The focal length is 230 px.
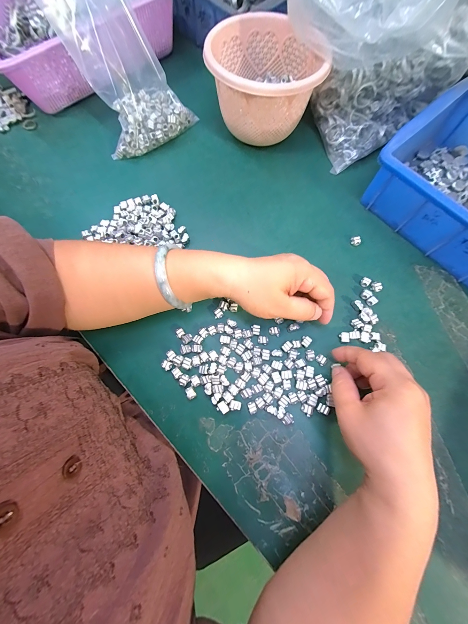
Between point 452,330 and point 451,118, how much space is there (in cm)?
28.2

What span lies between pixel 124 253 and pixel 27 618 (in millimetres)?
236

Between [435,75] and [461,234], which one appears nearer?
[461,234]

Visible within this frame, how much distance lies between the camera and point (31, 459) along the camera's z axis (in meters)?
0.142

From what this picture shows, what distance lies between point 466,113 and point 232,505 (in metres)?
0.542

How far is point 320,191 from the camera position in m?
0.328

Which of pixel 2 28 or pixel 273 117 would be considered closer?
pixel 273 117

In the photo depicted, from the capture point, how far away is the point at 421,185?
24.5 cm

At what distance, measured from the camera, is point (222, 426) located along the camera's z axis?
24.9 centimetres

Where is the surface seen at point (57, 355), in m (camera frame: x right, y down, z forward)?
(-0.140, 0.034, 0.186)

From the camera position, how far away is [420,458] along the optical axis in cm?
16.7

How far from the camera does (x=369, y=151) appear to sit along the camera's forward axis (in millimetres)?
328

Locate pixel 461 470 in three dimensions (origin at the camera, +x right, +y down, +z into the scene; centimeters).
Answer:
(22.6, 15.7, 23.2)

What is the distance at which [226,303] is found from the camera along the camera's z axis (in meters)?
0.278

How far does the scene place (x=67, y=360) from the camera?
7.50 inches

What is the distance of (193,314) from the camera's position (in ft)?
0.922

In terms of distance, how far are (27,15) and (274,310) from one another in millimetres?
591

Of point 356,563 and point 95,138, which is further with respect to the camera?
point 95,138

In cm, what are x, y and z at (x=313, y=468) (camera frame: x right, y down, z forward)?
(8.1, 15.9, 23.6)

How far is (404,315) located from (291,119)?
287 millimetres

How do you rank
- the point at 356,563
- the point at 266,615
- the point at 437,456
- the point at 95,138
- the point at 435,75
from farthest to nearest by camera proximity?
the point at 95,138, the point at 435,75, the point at 437,456, the point at 266,615, the point at 356,563

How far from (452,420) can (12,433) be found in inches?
14.88

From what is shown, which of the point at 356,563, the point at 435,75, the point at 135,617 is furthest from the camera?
the point at 435,75
